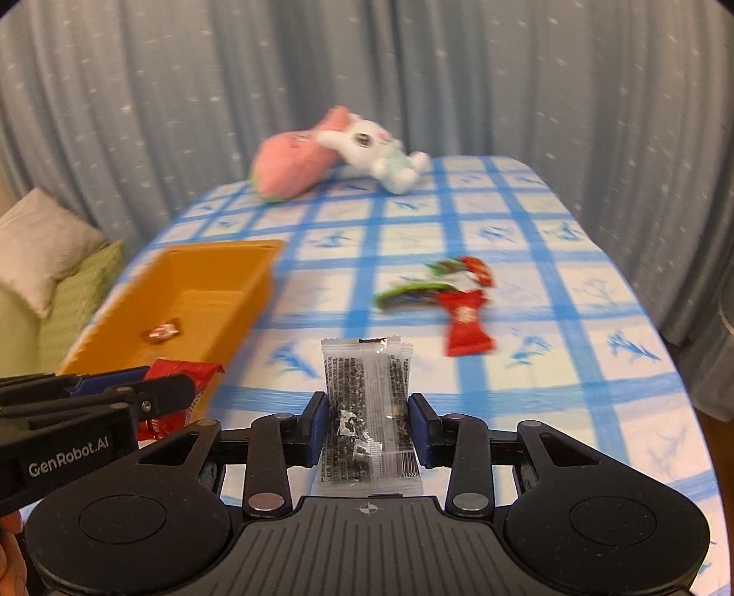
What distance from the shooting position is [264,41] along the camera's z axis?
2.159 feet

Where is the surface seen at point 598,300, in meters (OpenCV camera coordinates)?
(0.273, -0.001, 0.345)

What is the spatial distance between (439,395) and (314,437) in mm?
216

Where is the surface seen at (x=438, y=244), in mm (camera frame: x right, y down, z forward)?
(97, -74, 470)

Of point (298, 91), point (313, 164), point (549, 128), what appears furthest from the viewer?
point (298, 91)

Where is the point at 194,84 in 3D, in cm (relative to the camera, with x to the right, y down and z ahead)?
(-45.7, -57.8, 71.8)

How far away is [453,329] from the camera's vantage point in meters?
0.33

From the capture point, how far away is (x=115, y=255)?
35.34 inches

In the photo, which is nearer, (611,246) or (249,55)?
(249,55)

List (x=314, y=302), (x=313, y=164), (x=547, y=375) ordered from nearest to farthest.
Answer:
(x=547, y=375), (x=314, y=302), (x=313, y=164)

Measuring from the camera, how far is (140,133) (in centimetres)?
79.0

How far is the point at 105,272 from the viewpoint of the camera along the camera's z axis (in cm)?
83.9

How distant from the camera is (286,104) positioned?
0.79 m

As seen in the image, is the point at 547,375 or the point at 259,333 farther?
the point at 259,333

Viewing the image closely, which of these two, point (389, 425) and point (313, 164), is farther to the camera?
point (313, 164)

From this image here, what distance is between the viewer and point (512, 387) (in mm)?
283

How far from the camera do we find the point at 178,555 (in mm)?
37

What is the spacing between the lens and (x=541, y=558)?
3.7 cm

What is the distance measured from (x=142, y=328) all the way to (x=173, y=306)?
0.06 m

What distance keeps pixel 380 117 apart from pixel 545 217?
47.1 centimetres

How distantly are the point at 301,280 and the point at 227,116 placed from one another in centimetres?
63.1

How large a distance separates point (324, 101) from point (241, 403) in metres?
0.82

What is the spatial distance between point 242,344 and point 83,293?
31.12 inches
